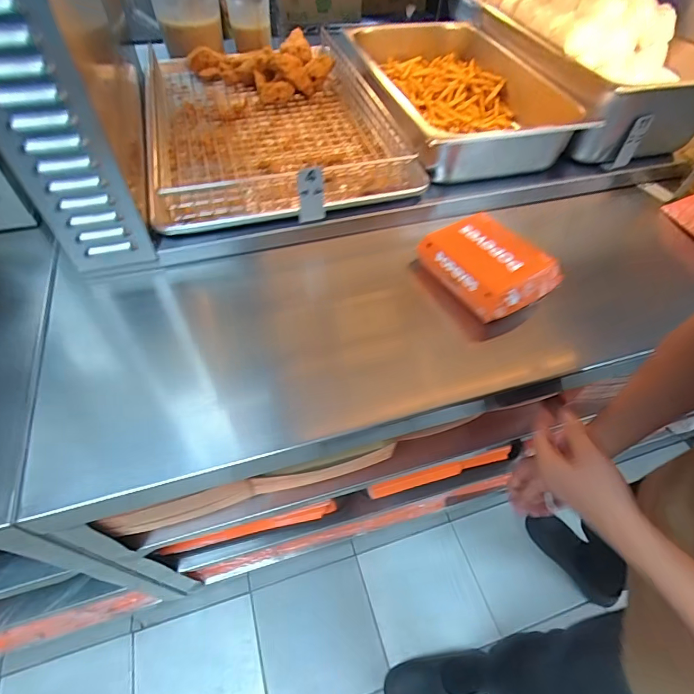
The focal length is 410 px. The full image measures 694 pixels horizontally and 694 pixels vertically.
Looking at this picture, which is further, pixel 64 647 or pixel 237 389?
pixel 64 647

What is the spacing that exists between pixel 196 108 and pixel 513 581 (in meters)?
1.402

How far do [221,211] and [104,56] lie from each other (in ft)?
1.963

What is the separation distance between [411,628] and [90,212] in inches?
45.82

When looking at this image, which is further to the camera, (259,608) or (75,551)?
(259,608)

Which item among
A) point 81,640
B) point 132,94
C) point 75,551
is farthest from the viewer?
point 81,640

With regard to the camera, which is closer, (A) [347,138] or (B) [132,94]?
(A) [347,138]

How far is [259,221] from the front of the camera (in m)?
0.639

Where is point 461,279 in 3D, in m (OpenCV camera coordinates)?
(0.163, -0.096, 0.583)

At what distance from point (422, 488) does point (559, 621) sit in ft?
1.917

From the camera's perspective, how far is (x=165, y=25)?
39.64 inches

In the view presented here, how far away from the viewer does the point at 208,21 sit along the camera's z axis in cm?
101.3

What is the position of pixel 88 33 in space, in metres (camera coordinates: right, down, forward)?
(-0.534, -0.648, 0.845)

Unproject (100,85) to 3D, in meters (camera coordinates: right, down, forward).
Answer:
(-0.534, -0.569, 0.886)

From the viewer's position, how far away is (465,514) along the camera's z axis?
1.195 metres

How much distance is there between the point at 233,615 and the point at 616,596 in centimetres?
95.8

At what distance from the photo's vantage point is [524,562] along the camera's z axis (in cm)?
113.8

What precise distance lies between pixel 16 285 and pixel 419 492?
0.866 metres

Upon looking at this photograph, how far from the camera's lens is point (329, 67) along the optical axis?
3.009 feet

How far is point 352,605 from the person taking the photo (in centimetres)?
107.9

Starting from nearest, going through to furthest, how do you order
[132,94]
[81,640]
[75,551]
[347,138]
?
[75,551], [347,138], [132,94], [81,640]

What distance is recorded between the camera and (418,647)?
1035 mm

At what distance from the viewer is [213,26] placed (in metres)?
1.044
